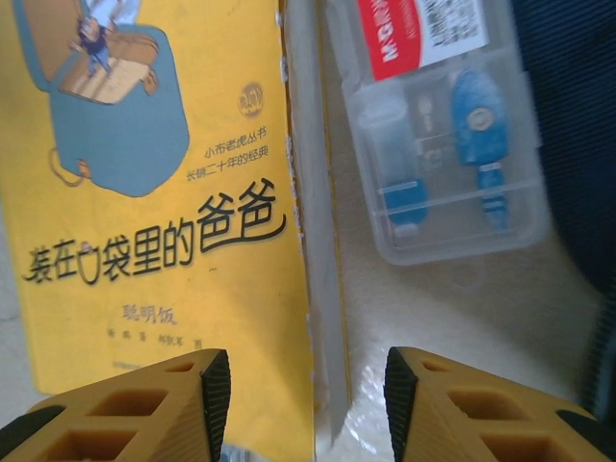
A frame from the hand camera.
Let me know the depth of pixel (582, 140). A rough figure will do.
90 millimetres

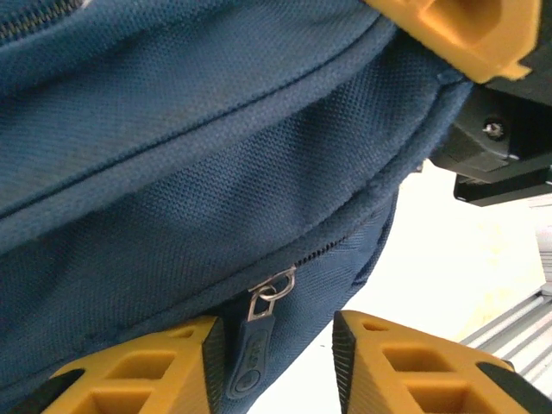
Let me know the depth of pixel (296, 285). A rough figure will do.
88 millimetres

